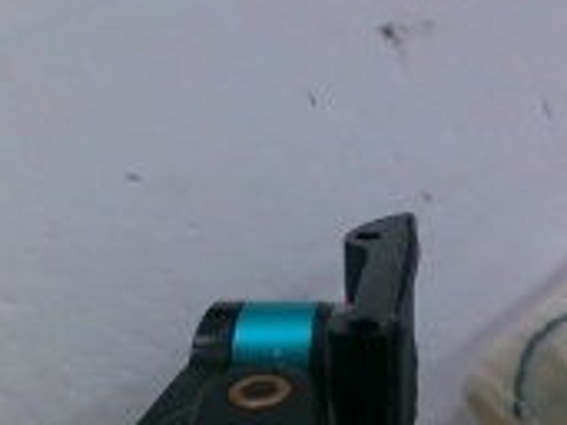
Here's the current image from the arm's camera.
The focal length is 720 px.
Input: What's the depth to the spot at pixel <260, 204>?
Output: Along the camera's viewing axis, the spot at pixel <260, 204> is 0.14 meters out.
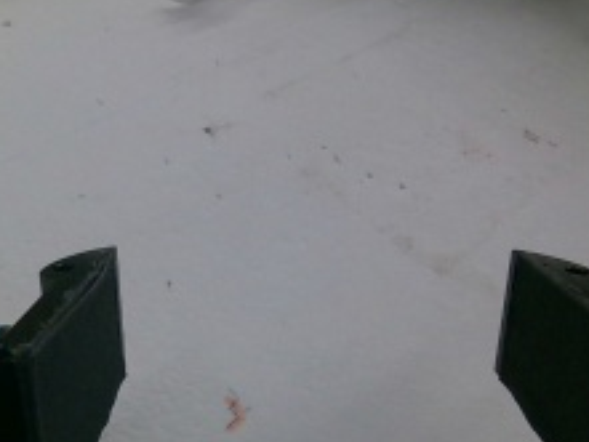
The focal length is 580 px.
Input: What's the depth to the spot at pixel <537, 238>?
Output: Along the camera's viewing axis, the spot at pixel <537, 238> is 0.23 meters out.
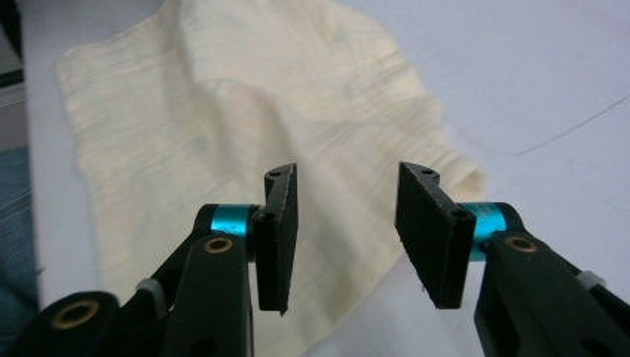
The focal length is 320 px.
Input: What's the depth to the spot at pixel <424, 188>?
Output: Along the camera's viewing axis, the spot at pixel <424, 188> is 0.09 meters out.
